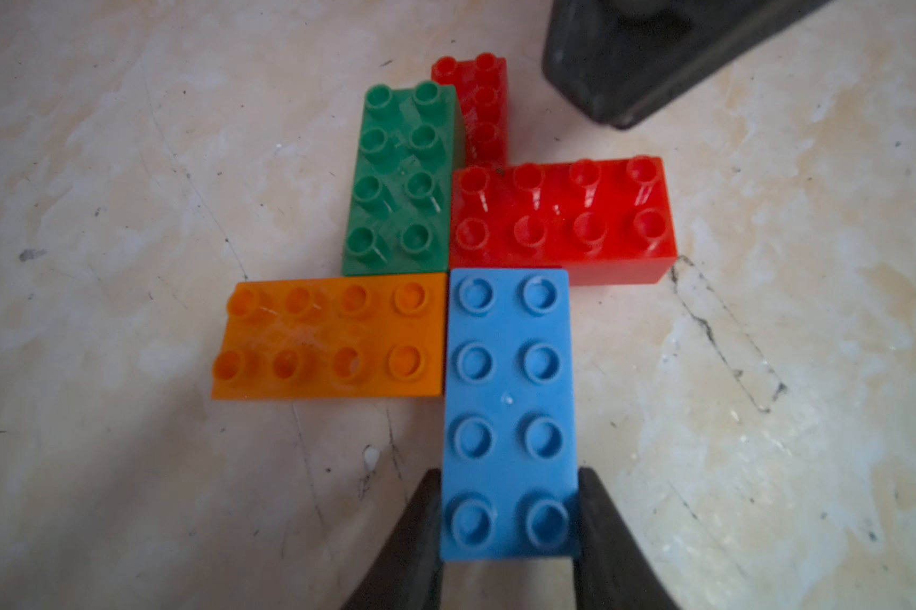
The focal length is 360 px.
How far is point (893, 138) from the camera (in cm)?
14.3
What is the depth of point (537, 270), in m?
0.093
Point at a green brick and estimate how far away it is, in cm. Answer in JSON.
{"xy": [411, 153], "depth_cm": 11.1}
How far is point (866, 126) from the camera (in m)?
0.146
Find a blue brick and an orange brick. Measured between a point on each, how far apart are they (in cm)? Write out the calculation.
Blue brick: at (510, 515), depth ≈ 7.8 cm
Orange brick: at (318, 337), depth ≈ 9.5 cm
Gap across the image ≈ 6.1 cm
Depth gap = 9.5 - 7.8 = 1.7 cm
Total distance = √(gap across the image² + depth gap²) = √(6.1² + 1.7²) = 6.3 cm
